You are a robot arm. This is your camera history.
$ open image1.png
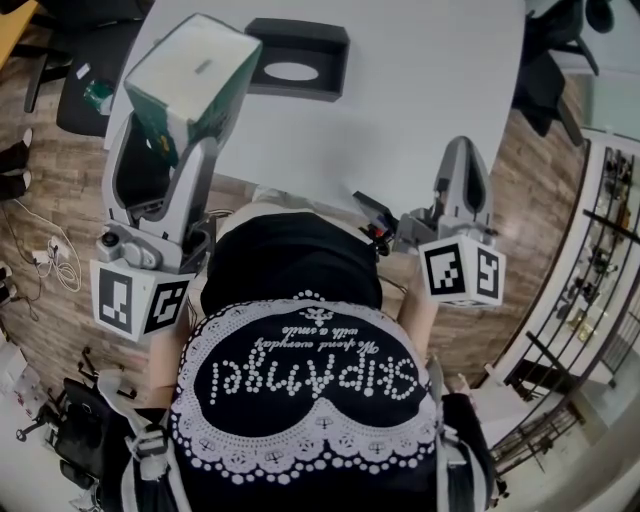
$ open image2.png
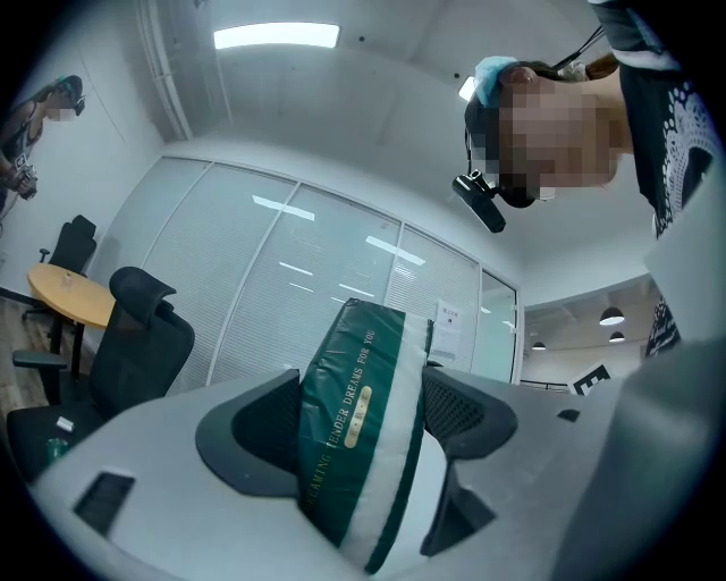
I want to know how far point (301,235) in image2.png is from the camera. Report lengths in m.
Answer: 1.31 meters
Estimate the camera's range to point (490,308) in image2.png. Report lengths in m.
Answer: 1.71 meters
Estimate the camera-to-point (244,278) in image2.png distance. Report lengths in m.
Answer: 1.12 meters
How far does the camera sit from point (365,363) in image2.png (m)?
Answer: 0.09 meters
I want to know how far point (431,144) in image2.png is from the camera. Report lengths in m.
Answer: 1.71 meters
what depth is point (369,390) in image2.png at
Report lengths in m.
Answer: 0.08 meters
